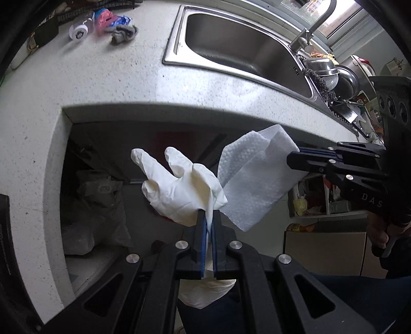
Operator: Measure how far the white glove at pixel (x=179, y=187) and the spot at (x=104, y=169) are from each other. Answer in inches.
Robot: around 19.8 in
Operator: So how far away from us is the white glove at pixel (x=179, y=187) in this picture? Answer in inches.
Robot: around 5.1 in
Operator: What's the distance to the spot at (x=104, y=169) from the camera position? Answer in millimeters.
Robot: around 486 mm
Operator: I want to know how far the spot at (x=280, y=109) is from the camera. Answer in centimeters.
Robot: around 24.4 cm
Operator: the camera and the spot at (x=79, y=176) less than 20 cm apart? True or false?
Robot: false
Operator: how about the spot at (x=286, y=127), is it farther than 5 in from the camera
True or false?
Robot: true
